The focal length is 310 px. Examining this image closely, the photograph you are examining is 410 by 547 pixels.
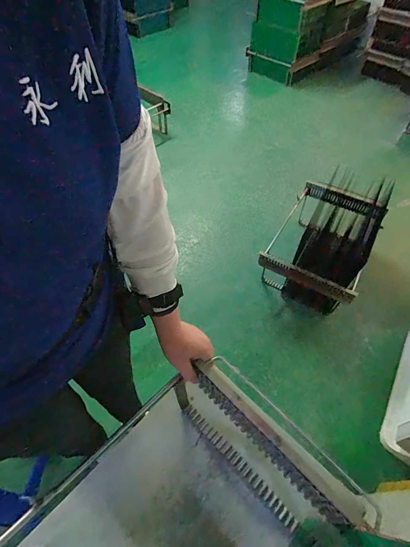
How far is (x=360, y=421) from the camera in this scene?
1.209 m

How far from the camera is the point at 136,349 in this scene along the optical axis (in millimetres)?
731

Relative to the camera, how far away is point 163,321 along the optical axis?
539mm

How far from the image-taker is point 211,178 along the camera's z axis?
2.119 metres

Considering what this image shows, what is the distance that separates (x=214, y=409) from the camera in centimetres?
71.4

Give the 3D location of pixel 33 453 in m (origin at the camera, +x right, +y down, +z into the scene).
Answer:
(-0.266, 0.280, 0.490)

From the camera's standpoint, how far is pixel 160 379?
72.2 centimetres

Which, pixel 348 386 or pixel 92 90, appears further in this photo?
pixel 348 386

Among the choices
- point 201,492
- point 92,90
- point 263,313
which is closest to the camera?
point 92,90

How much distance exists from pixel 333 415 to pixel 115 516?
92.0cm

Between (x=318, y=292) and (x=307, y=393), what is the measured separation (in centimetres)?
42.6

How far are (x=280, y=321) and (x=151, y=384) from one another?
35.15 inches

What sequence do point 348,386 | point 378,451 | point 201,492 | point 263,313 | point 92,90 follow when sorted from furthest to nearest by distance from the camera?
point 263,313 → point 348,386 → point 378,451 → point 201,492 → point 92,90

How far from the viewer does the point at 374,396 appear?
1.275 metres

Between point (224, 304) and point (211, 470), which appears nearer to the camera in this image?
point (211, 470)

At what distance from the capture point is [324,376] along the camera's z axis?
1326 millimetres

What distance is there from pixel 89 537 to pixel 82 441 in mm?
238

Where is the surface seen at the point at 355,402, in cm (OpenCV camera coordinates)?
(59.9, 51.3, 125.6)

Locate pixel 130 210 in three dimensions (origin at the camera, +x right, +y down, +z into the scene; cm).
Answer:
(-8.8, -7.4, 36.9)

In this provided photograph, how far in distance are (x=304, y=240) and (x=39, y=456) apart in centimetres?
146.7

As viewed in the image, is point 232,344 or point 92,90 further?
point 232,344

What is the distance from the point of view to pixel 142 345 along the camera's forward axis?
0.730m

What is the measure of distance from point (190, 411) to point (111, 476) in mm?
203
